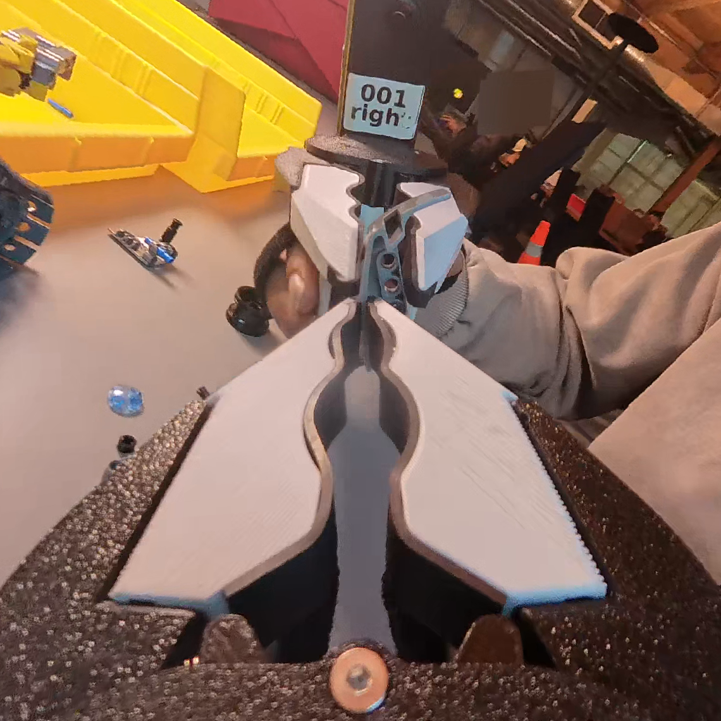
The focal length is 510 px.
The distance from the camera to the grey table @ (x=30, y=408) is 8.6 inches.
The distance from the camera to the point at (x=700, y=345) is 12.7 inches.
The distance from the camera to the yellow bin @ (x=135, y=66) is 16.8 inches.
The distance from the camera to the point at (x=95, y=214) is 14.1 inches.
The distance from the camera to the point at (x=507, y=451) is 3.3 inches.
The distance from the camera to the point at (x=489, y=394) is 3.9 inches.
